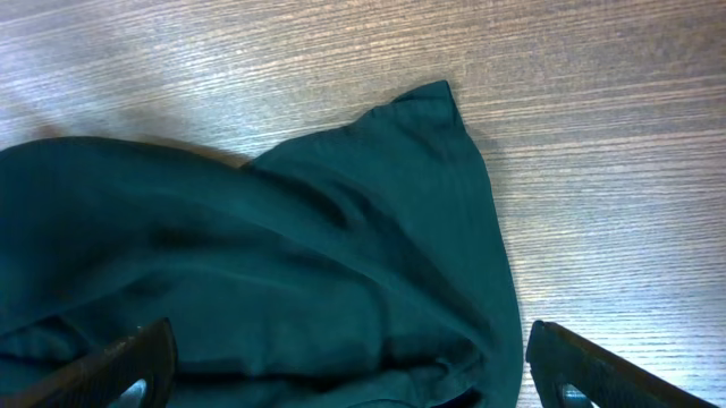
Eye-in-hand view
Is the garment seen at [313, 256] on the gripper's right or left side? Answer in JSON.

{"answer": "left"}

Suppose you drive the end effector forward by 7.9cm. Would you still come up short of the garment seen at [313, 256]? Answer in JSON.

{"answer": true}

